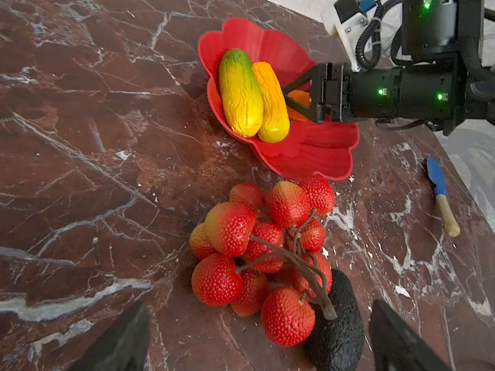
Q1. After trading the spots of the red-yellow strawberry-like fruit seen at [216, 279] and the avocado, which way would the avocado have moved in the picture, left or right?
[A] right
[B] left
A1. B

Q2. Treating the picture as a map oriented with north at the top, which is further south: the avocado or the red-yellow strawberry-like fruit seen at [216, 279]?
[A] the red-yellow strawberry-like fruit
[B] the avocado
A2. B

Q3. Reading the image from its right edge, does the red-yellow strawberry-like fruit seen at [216, 279] come later than the avocado?
[A] no
[B] yes
A3. B

